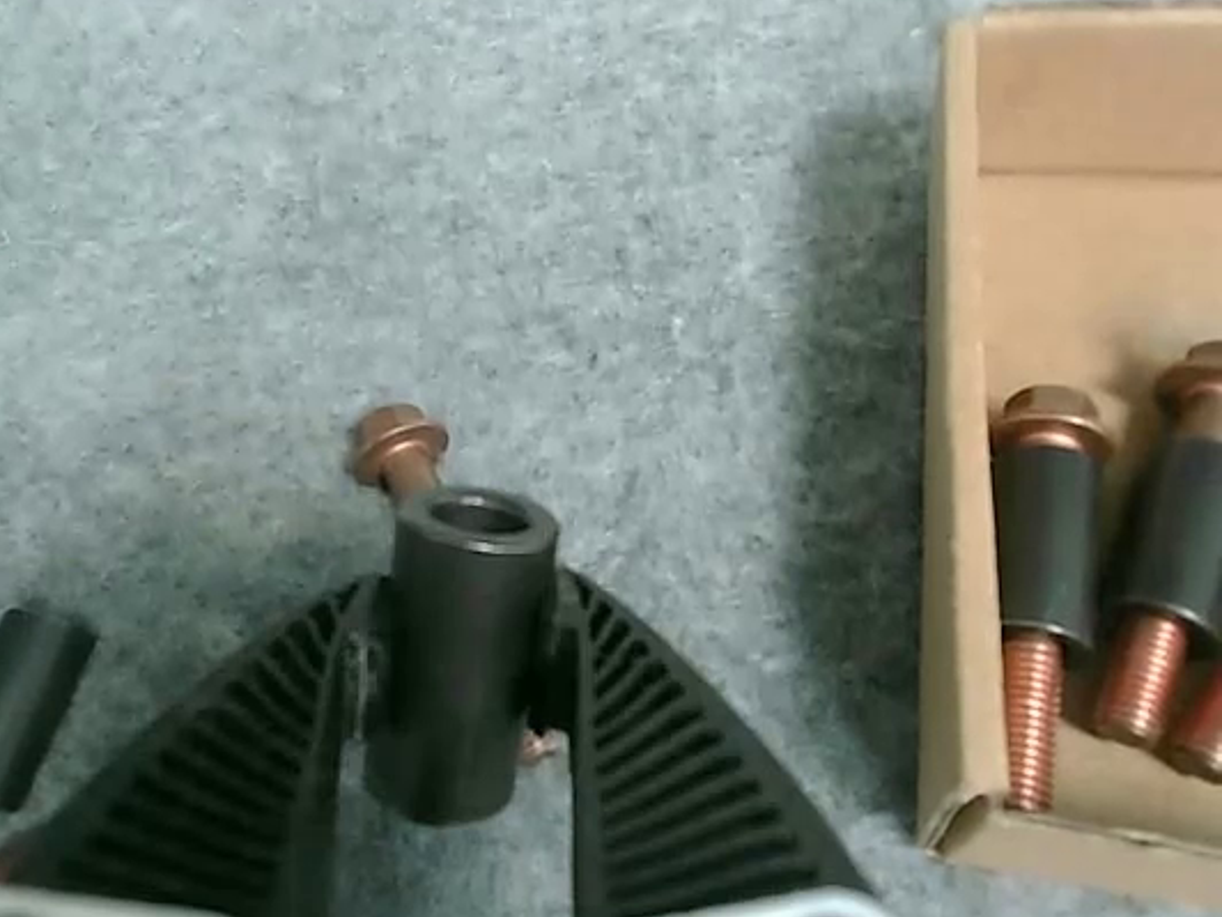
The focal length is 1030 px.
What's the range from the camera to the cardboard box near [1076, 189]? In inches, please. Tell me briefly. The distance between the lens and the cardboard box near [1076, 189] is 8.8 in.
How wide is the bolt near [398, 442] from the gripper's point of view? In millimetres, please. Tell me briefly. For the bolt near [398, 442], the width is 19 mm.
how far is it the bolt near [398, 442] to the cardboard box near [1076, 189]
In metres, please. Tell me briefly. The bolt near [398, 442] and the cardboard box near [1076, 189] sit about 0.155 m from each other.
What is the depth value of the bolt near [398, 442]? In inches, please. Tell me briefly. The bolt near [398, 442] appears at a camera distance of 8.1 in.
